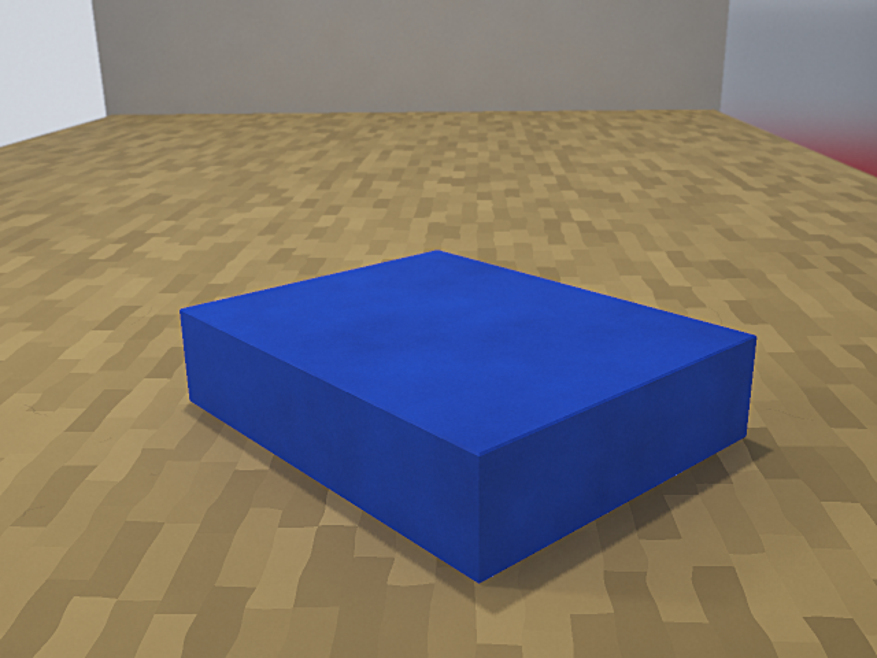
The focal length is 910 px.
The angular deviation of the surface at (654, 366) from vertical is 90 deg.
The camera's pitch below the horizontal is 19 deg.
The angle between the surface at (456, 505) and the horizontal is 90 deg.
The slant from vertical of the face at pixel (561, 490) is 0 deg.
